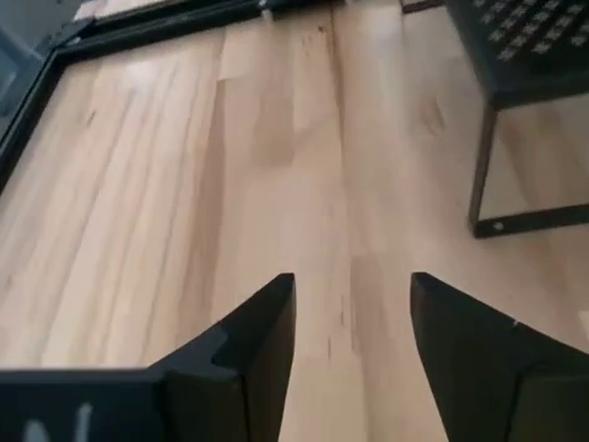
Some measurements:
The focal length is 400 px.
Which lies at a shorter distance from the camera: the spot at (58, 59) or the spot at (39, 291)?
the spot at (39, 291)
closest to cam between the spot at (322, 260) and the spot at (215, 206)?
the spot at (322, 260)
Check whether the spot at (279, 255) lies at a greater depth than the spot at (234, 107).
no
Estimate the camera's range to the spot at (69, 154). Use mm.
473 mm
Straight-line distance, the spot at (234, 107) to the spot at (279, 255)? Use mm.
199 mm
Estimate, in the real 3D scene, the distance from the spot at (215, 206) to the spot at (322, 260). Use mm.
119 mm
